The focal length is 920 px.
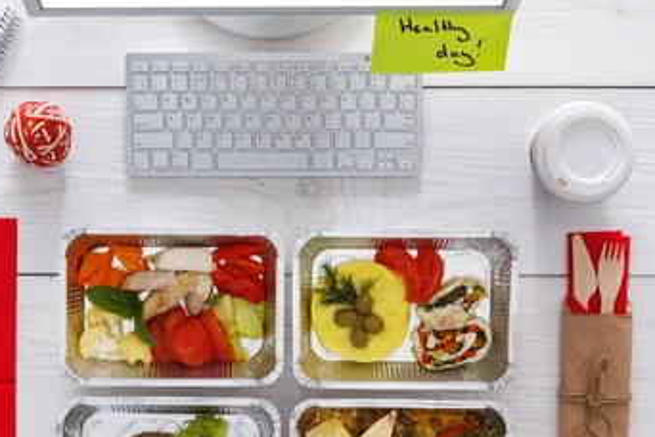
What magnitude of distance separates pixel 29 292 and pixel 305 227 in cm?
32

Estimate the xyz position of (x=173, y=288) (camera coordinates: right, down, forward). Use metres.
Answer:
(-0.17, 0.08, 1.00)

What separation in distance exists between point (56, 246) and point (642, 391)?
68 centimetres

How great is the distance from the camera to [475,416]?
3.36ft

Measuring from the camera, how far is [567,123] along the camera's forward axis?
38.3 inches

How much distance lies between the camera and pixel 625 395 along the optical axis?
1.03m

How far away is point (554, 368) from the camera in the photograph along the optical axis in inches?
41.3

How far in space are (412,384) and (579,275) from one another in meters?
0.22

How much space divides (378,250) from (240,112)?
21cm

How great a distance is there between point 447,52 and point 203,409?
1.58 feet

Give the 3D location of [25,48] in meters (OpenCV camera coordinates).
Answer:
(-0.33, -0.19, 1.00)

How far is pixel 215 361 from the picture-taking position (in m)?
1.01

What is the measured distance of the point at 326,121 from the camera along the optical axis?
3.26ft

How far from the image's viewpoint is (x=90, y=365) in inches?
39.0

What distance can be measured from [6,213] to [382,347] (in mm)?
444

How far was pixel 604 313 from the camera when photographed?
1029 millimetres

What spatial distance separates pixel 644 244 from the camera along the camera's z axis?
41.3 inches

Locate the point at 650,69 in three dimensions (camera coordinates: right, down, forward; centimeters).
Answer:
(36, -16, 104)
